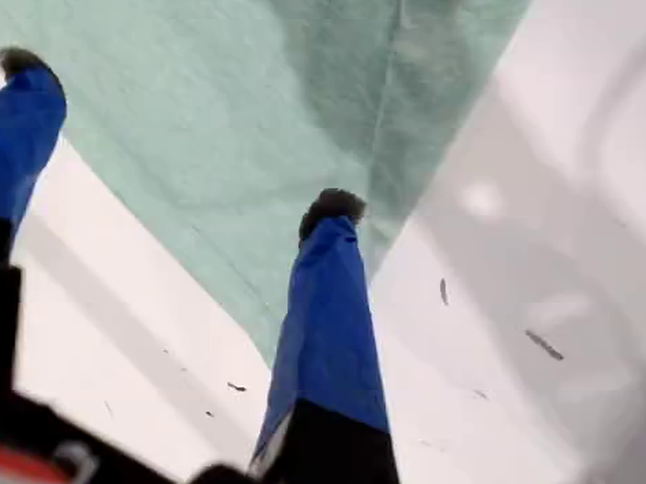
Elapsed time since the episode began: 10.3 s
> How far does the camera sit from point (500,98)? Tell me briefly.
The scene depth at point (500,98) is 21.4 cm.
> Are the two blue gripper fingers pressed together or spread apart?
They are spread apart.
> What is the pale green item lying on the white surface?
A piece of cloth
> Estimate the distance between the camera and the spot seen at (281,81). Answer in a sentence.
From the lens, the spot seen at (281,81) is about 24.8 cm away.
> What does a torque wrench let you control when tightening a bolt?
It lets you control how much turning force is applied to the bolt.
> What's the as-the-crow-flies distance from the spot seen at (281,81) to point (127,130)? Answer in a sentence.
The spot seen at (281,81) and point (127,130) sit about 8.3 cm from each other.
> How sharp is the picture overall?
It is rather soft and slightly blurry.
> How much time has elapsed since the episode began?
10.3 s
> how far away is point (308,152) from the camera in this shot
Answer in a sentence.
The estimated depth of point (308,152) from the camera is 25.6 cm.
